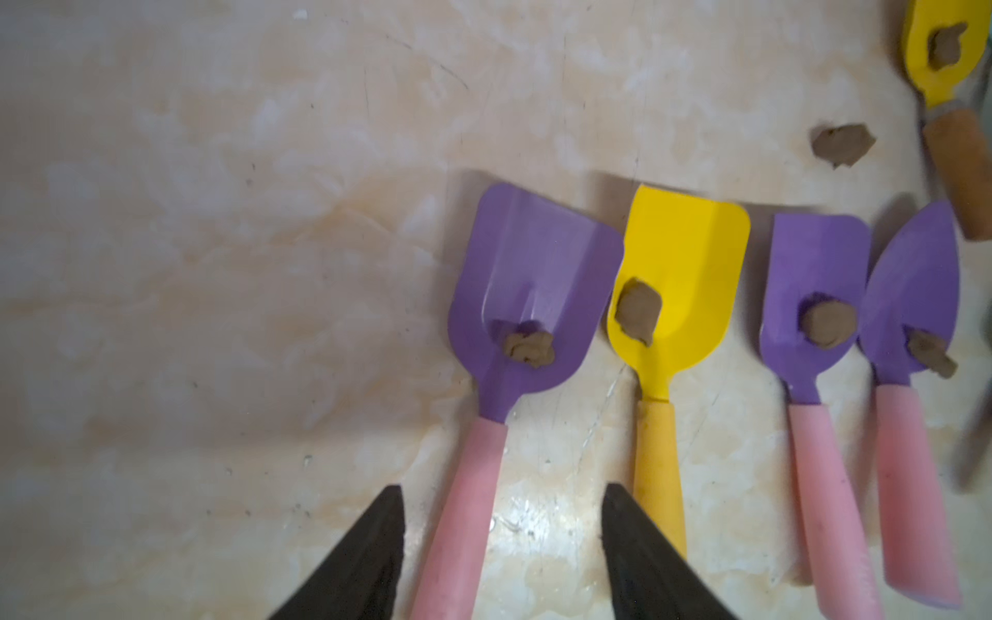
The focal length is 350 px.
Going by the picture, should the purple pointed hand trowel near column 911, row 298 be shifted right or left to make it less off-centre?
a) left
b) right
=> a
If the purple pointed hand trowel near column 911, row 298 and the yellow trowel near column 687, row 233 were packed into a tray keeping their left-to-right order from the photo, which end would the purple pointed hand trowel near column 911, row 298 go in, right or left?
a) left
b) right
=> b
